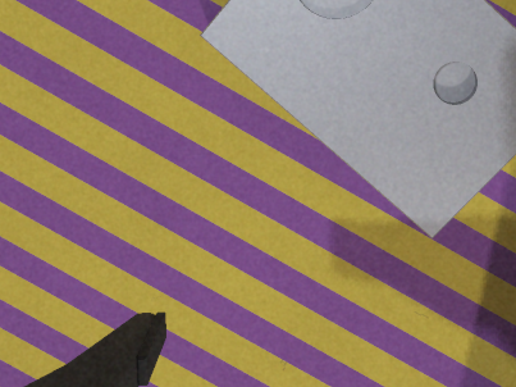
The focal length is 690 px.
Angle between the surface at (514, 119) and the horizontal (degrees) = 0
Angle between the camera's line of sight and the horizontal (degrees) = 70
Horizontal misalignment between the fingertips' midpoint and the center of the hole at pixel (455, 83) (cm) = 4
